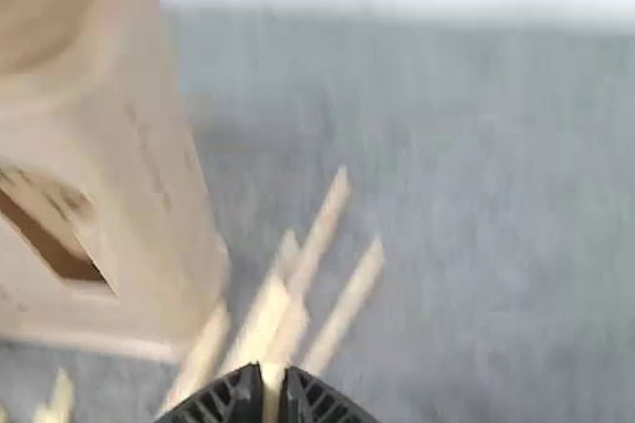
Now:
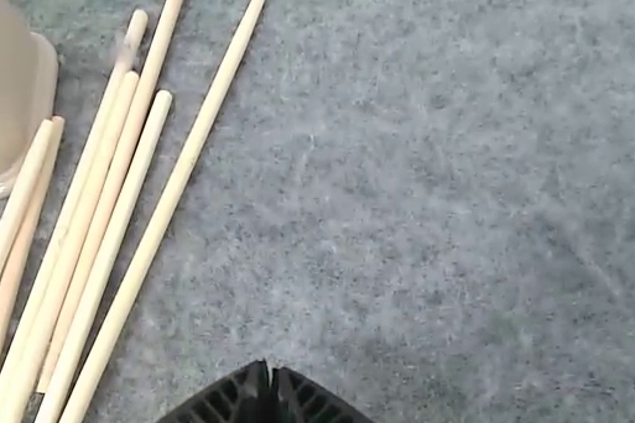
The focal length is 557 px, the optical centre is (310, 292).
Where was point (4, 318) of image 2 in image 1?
out of view
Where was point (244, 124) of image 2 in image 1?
[356, 344]
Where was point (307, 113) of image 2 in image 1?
[402, 347]
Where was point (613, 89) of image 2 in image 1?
[618, 382]
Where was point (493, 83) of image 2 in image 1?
[535, 357]
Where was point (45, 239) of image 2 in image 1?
hidden
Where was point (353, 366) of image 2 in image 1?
out of view
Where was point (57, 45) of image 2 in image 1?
[233, 253]
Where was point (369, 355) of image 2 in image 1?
out of view
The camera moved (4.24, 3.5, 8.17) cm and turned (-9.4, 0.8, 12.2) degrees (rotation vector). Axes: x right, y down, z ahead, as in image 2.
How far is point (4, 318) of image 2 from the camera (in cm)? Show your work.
In image 1: out of view, so can't triangulate
Estimated depth ≈ 17.7 cm
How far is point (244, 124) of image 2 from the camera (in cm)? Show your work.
In image 1: (356, 344)
Lens distortion: small
Corrected for the turn = (356, 344) rotated by (9.4, -0.8, -12.2) degrees = (348, 243)
Disparity in y = 243 − 124 = 119 px
Pixels from centre = 243 − 292 = -49 px
Depth = (focal length × move down − pixels from centre × move ahead) ÷ disparity = (557 × 3.5 − (-49) × 8.17) ÷ 119 = (1949.5 − (-400.33)) ÷ 119 = 2349.83 ÷ 119 = 19.7 cm
